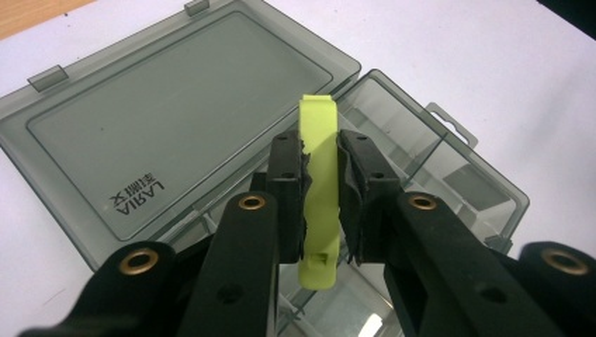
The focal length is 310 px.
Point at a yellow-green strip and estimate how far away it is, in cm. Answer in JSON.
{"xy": [319, 190], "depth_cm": 9.4}
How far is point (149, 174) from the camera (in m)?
0.174
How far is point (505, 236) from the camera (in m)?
0.177
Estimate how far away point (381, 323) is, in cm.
18.2
